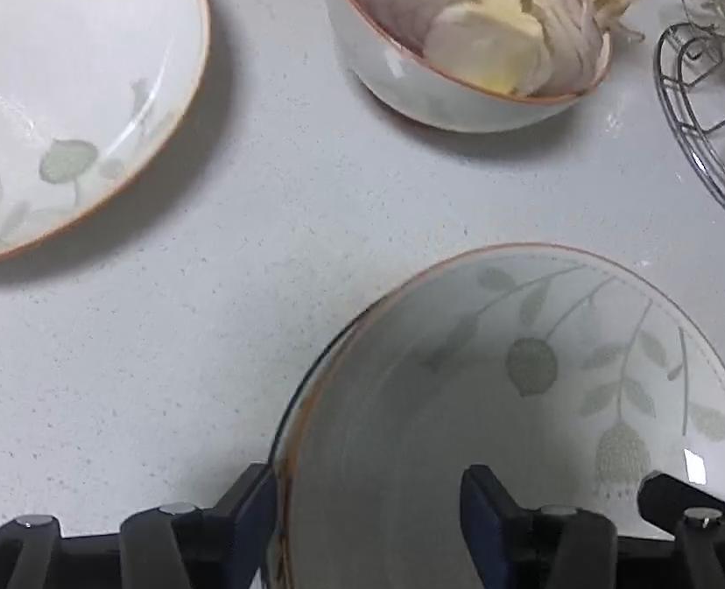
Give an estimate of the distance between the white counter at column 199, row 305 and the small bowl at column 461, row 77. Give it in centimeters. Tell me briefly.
It comes to 11.9 centimeters.
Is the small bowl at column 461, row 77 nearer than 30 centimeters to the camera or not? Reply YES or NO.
YES
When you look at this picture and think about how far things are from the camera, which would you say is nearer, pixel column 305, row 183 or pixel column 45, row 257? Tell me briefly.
It looks like pixel column 45, row 257 is nearer.
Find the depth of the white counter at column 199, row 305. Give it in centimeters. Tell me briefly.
Its depth is about 22.3 centimeters.
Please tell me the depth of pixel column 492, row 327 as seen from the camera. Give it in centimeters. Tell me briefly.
It's 22.3 centimeters away.
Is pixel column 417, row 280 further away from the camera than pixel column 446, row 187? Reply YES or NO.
NO
